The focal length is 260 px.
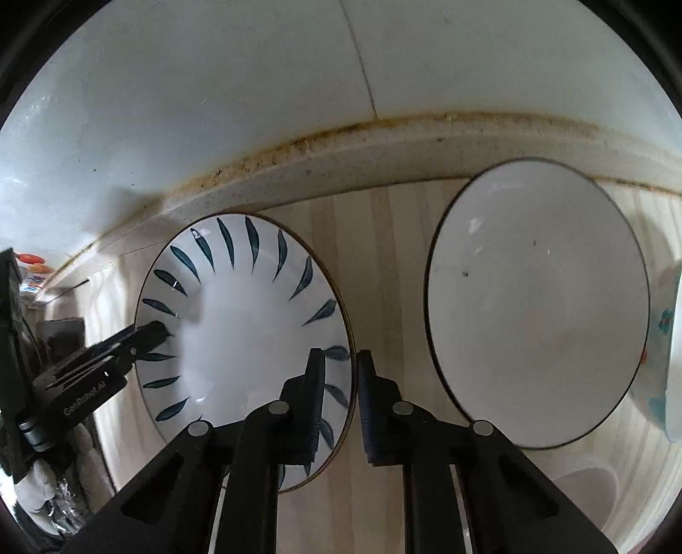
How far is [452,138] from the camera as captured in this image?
11.5cm

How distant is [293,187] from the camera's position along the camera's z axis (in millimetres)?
156

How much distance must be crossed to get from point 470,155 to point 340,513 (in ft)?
0.82

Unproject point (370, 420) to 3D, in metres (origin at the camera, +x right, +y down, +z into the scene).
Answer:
(0.010, 0.040, 0.071)

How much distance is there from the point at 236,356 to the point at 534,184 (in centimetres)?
19.9

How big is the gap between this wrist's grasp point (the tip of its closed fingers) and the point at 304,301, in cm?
3.5

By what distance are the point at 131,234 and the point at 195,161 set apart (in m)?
0.12

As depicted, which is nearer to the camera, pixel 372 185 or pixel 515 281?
pixel 515 281

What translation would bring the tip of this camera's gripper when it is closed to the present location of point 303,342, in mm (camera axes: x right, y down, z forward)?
(-20, -6, 11)

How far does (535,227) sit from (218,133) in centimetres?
19.3

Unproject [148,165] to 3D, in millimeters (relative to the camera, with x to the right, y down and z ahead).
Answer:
(-120, -78, 120)

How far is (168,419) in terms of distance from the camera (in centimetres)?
14.1

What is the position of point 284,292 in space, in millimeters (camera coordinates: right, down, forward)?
(-30, 2, 142)

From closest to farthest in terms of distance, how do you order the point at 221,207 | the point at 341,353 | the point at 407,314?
the point at 341,353 < the point at 407,314 < the point at 221,207

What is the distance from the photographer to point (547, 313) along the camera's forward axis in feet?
0.40

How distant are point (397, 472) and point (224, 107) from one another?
0.23 metres

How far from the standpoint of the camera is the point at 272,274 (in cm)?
14.3

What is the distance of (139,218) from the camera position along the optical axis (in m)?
0.17

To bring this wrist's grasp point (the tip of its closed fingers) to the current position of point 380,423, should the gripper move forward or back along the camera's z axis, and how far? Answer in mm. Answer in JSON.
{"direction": "back", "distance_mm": 60}

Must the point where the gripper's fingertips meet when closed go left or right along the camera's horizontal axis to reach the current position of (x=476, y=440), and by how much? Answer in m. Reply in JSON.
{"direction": "right", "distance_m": 0.037}

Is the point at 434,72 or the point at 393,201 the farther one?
the point at 393,201

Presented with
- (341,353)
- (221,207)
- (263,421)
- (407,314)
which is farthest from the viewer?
(221,207)

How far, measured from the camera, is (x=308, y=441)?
63mm

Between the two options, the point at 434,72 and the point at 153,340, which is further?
the point at 153,340

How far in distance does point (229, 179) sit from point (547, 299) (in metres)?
0.21

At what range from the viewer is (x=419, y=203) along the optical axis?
0.493ft

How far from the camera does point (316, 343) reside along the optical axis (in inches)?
5.27
